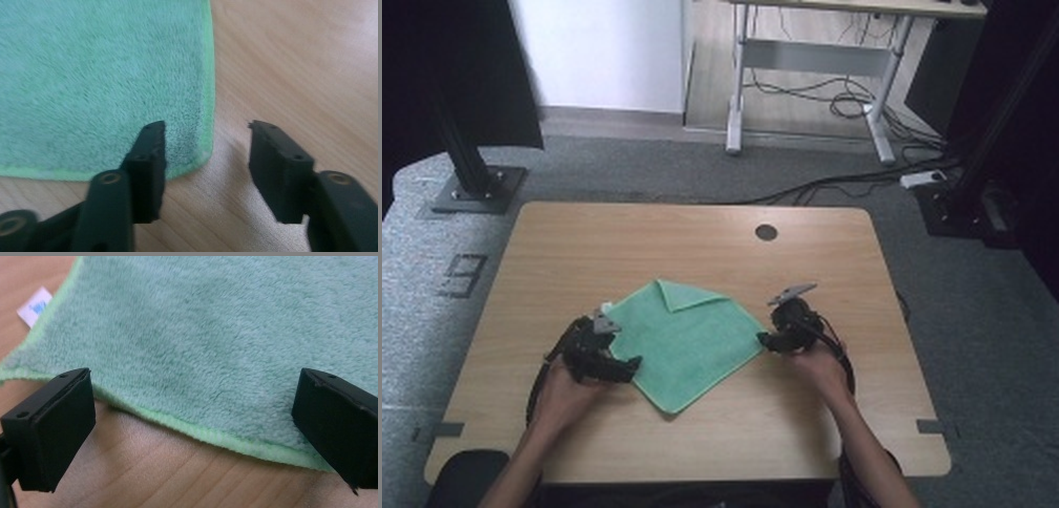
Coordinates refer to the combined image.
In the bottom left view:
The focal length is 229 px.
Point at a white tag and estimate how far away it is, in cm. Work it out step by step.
Pixel: (35, 305)
Endpoints: (23, 319), (49, 294)
Apparent size = √((49 − 23)² + (319 − 294)²) = 36 px
Physical size ≈ 2.1 cm
Distance = focal length × physical size ÷ apparent size = 229 × 2.1 ÷ 36 = 13.4 cm
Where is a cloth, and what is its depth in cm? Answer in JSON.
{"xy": [219, 335], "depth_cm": 10.4}
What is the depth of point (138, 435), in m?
0.101
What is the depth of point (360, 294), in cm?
11.2
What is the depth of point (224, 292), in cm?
11.3
